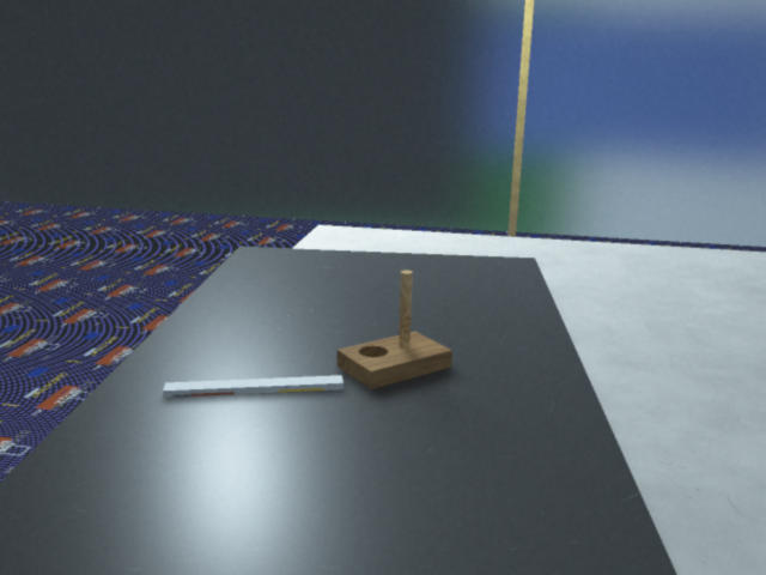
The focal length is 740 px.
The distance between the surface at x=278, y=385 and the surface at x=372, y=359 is 7 centimeters.
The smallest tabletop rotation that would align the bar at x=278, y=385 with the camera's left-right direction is 8 deg.
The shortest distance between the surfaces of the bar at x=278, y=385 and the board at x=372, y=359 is 1 centimeter.
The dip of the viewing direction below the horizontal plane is 18 deg.
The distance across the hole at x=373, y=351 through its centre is 2 centimeters.
